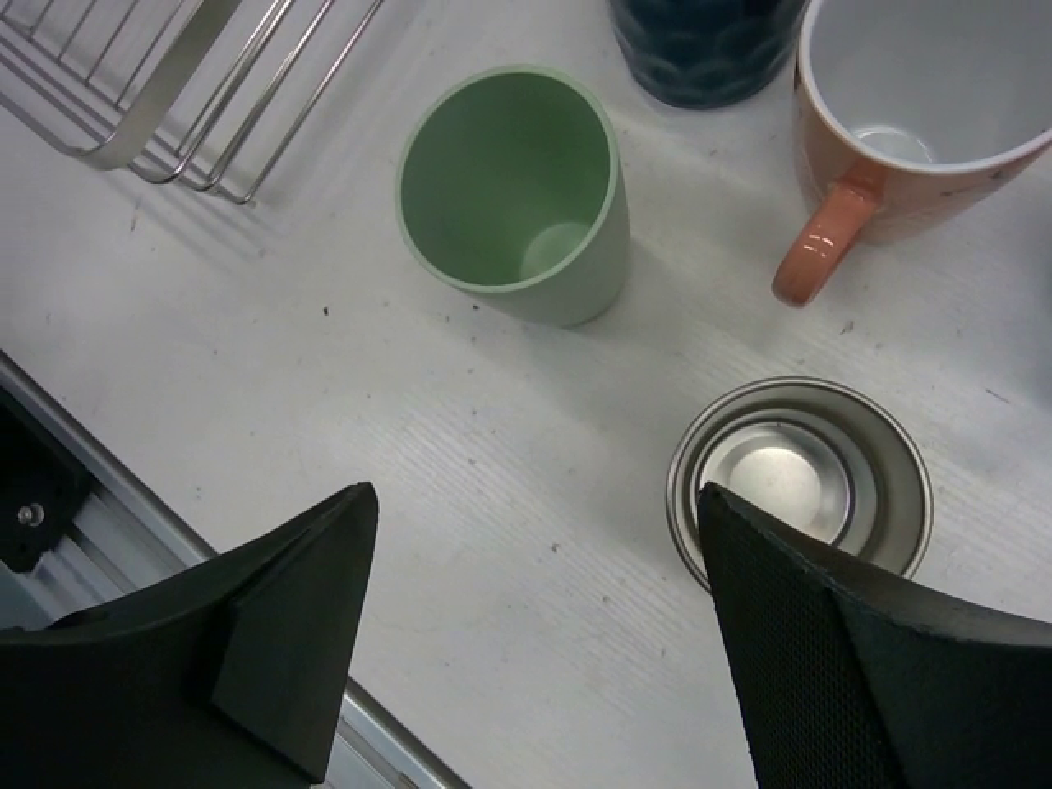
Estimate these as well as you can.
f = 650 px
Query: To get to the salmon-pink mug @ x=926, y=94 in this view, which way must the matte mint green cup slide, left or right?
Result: right
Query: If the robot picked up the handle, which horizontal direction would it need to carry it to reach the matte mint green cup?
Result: left
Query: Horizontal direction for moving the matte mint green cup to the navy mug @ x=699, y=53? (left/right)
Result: right
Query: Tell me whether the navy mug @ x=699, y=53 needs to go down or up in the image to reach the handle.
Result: down
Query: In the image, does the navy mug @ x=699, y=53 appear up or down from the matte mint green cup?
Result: up
